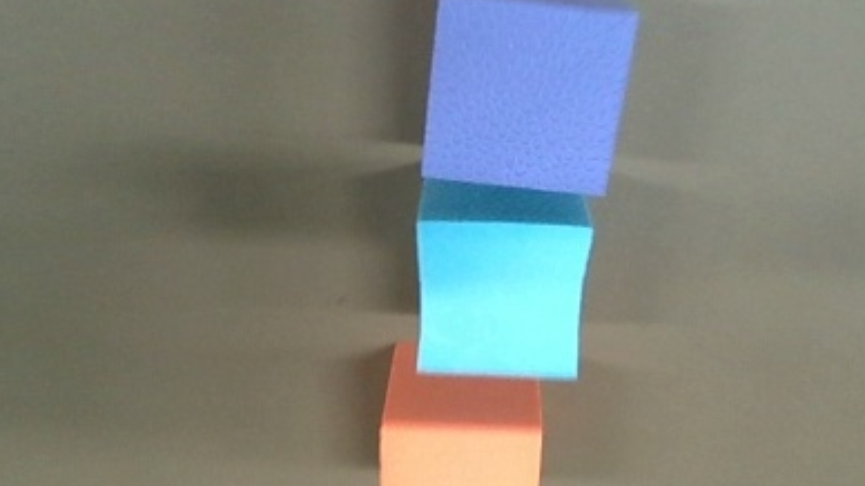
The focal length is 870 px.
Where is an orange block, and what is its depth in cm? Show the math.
Location: (462, 446)
Opposite edges: (379, 445), (543, 453)
Apparent span = sqrt((543 - 379)^2 + (453 - 445)^2) = 164 px
Actual span: about 6.4 cm
Distance = focal length * actual span / apparent span = 870 * 6.4 / 164 = 34.0 cm
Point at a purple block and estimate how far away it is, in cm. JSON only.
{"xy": [529, 81], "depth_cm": 26.4}
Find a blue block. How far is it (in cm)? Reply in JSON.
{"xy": [502, 282], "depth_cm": 28.7}
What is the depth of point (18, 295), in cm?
37.6
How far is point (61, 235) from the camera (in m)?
0.362
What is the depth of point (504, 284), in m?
0.287
